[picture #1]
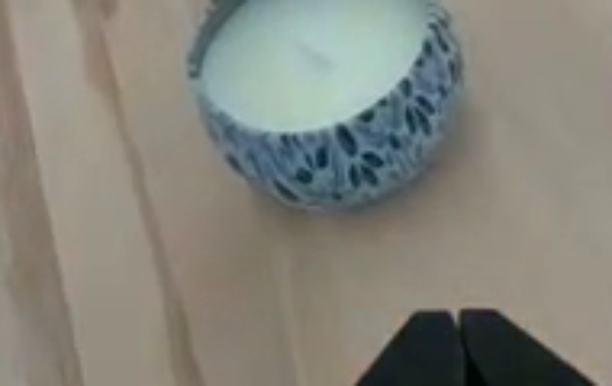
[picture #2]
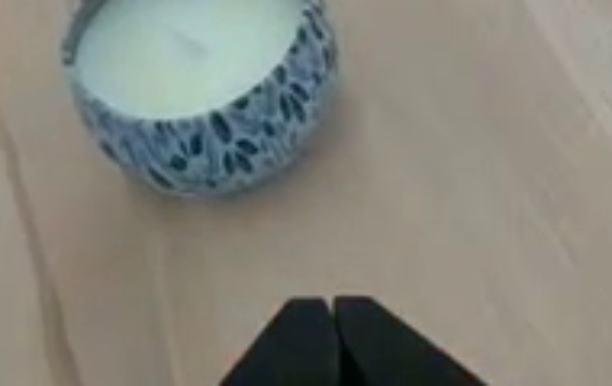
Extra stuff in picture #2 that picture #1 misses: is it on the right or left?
Right.

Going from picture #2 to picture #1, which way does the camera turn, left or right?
Left.

